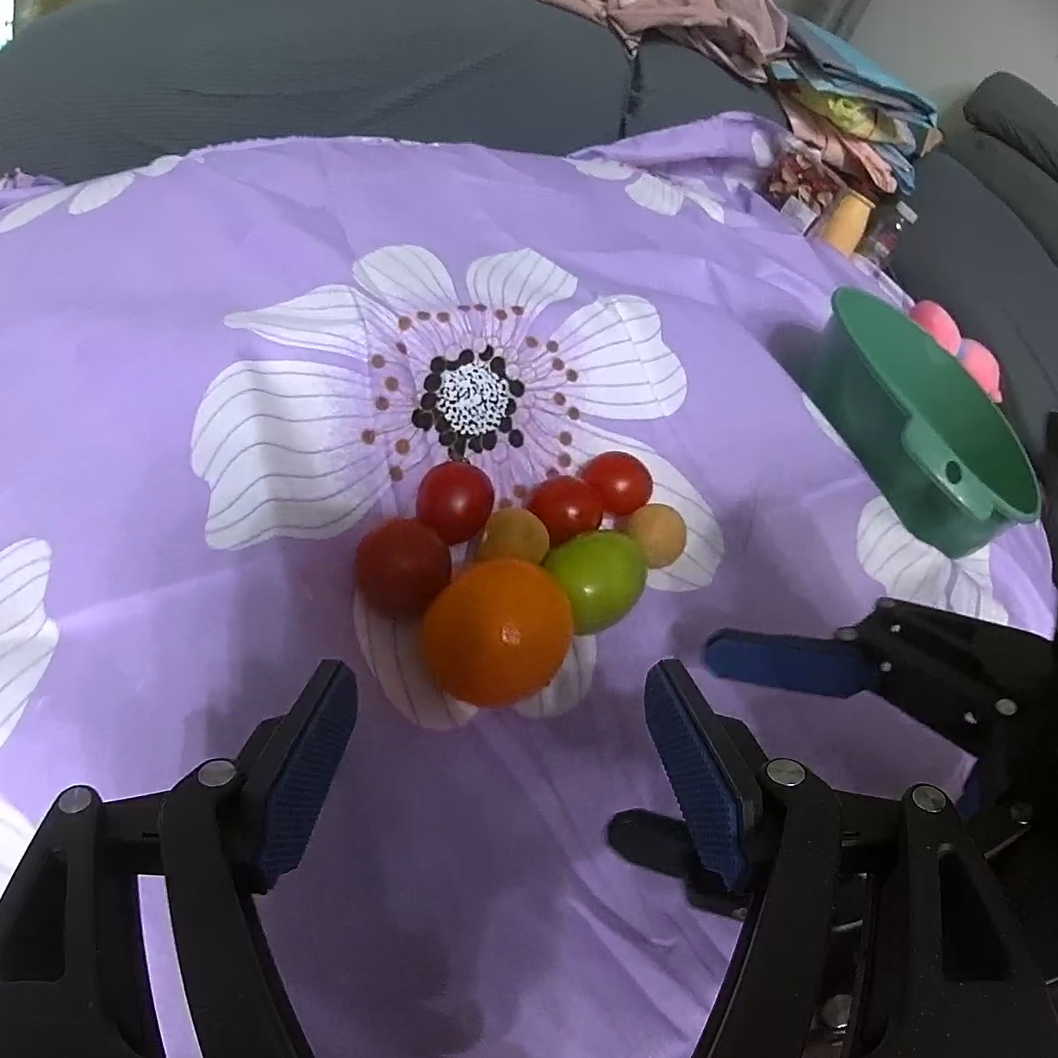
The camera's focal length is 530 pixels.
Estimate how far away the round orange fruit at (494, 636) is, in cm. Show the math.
True span ≈ 4.5 cm
Endpoints: (441, 690), (553, 579)
Span in the image = √((553 − 441)² + (690 − 579)²) = 158 px
Depth = focal length × true span ÷ span in the image = 530 × 4.5 ÷ 158 = 15.1 cm
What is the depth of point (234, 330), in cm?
18.5
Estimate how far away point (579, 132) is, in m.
0.492
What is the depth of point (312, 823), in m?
0.080
